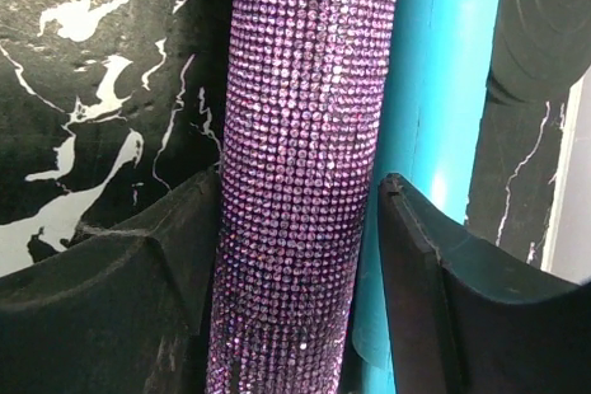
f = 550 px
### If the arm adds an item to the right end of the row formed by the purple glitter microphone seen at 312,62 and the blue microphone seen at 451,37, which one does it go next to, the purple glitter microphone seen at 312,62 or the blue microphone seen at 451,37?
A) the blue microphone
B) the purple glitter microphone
A

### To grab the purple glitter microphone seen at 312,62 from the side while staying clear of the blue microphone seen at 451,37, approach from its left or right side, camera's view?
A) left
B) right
A

